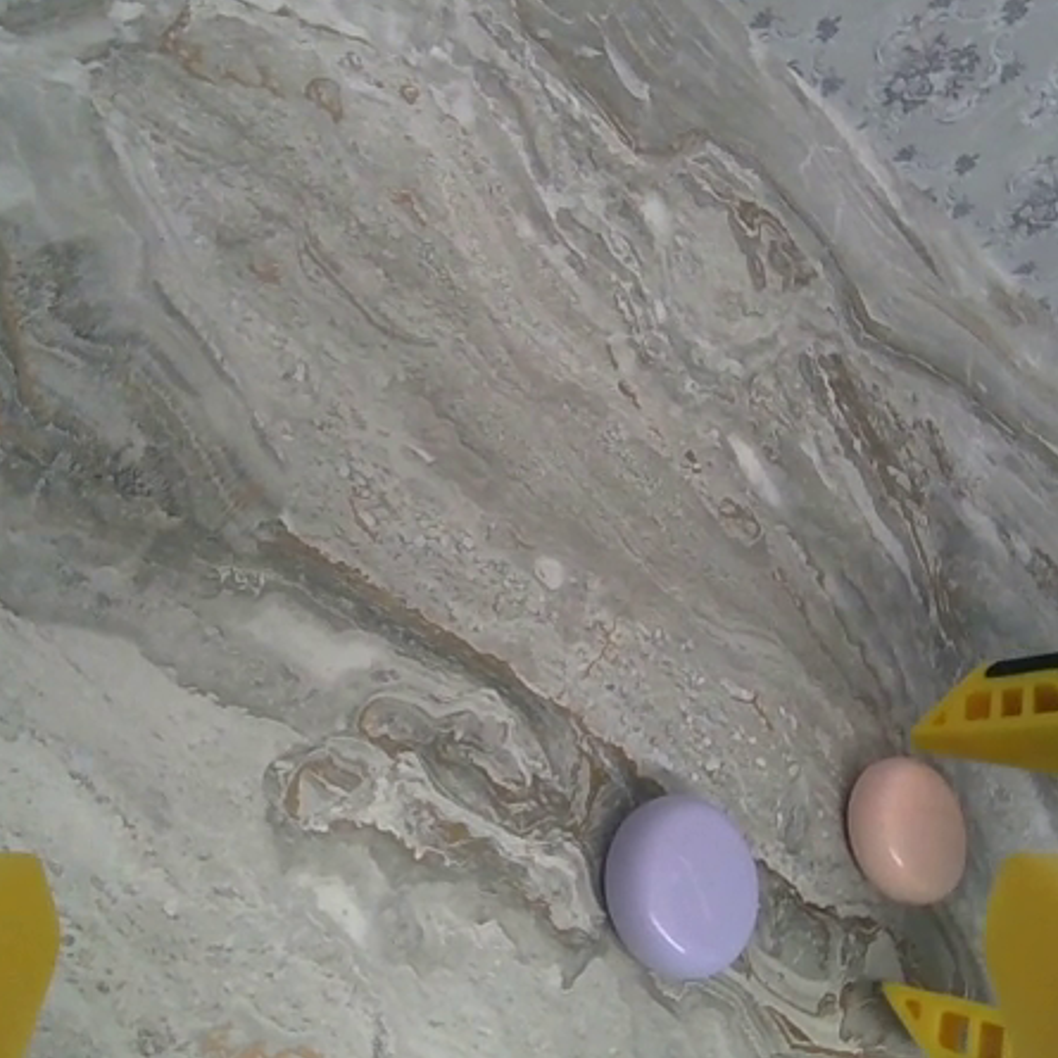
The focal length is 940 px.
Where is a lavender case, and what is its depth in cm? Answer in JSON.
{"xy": [683, 883], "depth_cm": 25.3}
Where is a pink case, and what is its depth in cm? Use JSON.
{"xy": [909, 826], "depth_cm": 32.5}
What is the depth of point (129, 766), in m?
0.205
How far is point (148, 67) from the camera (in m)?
0.261
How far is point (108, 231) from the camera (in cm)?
24.0
